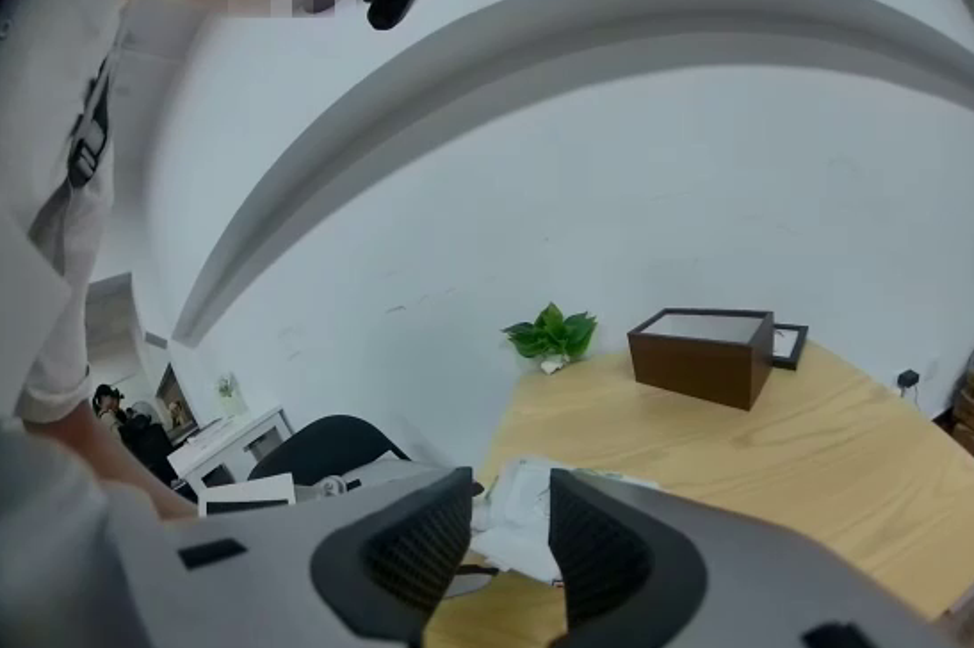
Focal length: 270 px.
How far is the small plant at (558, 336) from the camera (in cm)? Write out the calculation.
True size ≈ 18.3 cm
Edge pixels: (514, 324), (588, 344)
Size in pixels = √((588 − 514)² + (344 − 324)²) = 77 px
Depth = focal length × true size ÷ size in pixels = 270 × 18.3 ÷ 77 = 64.2 cm
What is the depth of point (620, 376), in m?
0.507
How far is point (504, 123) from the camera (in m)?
0.515
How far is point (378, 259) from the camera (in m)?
0.705
